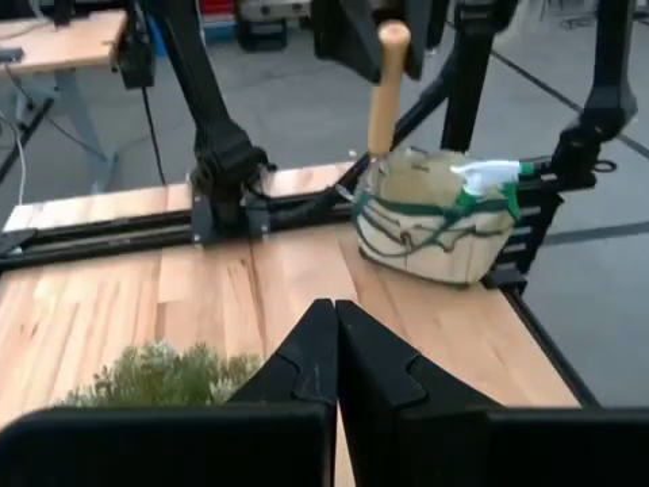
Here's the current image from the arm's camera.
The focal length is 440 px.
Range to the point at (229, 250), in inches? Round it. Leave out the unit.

27

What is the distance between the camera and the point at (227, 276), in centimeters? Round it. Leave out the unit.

64

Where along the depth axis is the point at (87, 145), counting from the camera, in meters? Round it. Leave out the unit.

2.21

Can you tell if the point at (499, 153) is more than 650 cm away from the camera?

No.

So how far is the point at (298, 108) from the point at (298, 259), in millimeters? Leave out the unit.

2649

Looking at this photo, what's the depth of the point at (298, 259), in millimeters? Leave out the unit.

672

